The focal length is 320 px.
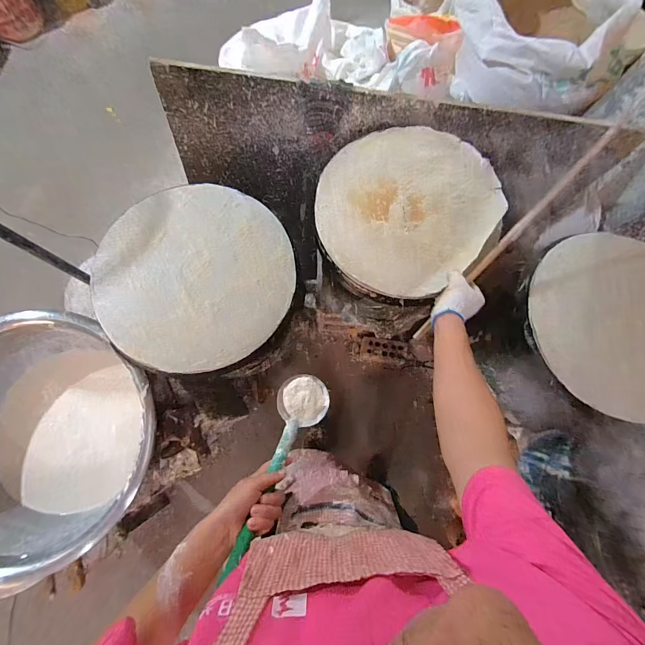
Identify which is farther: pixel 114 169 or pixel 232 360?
pixel 114 169

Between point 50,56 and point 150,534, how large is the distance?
1.936 m

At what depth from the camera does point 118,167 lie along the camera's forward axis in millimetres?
1511

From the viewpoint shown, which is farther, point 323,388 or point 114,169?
point 114,169

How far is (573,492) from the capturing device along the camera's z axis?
695 millimetres

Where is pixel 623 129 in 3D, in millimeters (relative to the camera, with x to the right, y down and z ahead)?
(742, -476, 787)

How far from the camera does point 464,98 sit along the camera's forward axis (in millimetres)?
915

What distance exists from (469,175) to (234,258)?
19.78 inches

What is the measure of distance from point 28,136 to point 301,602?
75.09 inches

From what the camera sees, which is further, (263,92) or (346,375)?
(346,375)

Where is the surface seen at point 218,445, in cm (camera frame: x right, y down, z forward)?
(-39.1, 46.4, 120.6)

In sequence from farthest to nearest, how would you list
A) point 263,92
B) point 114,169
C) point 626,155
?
point 114,169 > point 626,155 > point 263,92

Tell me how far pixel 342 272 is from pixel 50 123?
1613mm

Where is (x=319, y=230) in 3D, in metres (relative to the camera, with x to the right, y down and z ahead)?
(-0.006, -0.181, 0.628)

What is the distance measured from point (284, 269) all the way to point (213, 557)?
0.440 metres

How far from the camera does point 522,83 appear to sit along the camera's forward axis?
32.73 inches

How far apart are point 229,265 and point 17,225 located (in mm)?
758

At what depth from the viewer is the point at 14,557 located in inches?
21.42

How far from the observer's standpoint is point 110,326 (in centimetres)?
52.6

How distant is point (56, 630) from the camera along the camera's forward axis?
99.7cm

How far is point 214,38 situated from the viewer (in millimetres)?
1754

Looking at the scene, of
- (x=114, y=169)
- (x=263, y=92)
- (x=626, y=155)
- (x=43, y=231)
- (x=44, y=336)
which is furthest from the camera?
(x=114, y=169)

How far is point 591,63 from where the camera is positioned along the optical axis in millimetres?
796
